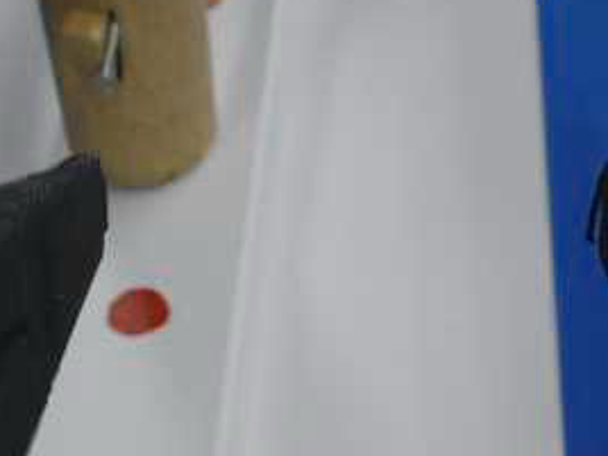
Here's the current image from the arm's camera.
**Question:** closer to camera: the small metal pin seen at (110, 48) or pixel (389, 157)? Answer in a sentence.
**Answer:** It's the small metal pin seen at (110, 48).

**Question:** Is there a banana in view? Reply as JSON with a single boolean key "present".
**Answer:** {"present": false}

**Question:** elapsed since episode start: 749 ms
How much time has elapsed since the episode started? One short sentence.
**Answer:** 749 ms have elapsed since the episode started.

**Question:** is pixel (545, 375) nearer to camera compared to pixel (76, 171)
Yes or no?
**Answer:** No

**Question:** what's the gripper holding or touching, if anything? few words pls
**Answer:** nothing visible

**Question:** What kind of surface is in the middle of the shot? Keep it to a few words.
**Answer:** plain whitish surface

**Question:** Could you check if pixel (586, 48) is closer to the camera than 1000 mm? Yes or no?
**Answer:** Yes

